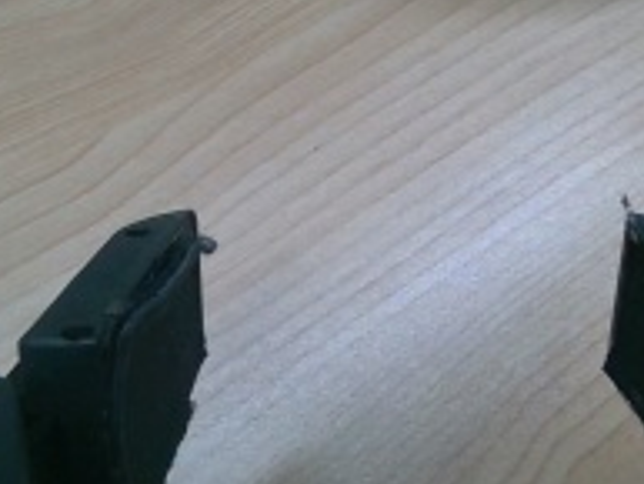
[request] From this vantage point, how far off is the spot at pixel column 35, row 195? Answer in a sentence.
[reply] The depth of the spot at pixel column 35, row 195 is 6.5 in.
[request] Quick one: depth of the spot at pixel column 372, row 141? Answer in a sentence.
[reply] Relative to the camera, the spot at pixel column 372, row 141 sits at a depth of 6.5 in.
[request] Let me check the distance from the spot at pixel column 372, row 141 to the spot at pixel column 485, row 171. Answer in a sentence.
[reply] The real-world distance between the spot at pixel column 372, row 141 and the spot at pixel column 485, row 171 is approximately 1.0 in.
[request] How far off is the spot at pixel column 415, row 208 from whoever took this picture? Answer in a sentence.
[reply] Measured from the camera, the spot at pixel column 415, row 208 is 6.1 in away.
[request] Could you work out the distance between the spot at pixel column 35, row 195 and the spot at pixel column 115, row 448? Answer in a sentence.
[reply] The 3D distance between the spot at pixel column 35, row 195 and the spot at pixel column 115, row 448 comes to 4.2 in.
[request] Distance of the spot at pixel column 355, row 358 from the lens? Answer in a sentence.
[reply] Measured from the camera, the spot at pixel column 355, row 358 is 5.4 in away.
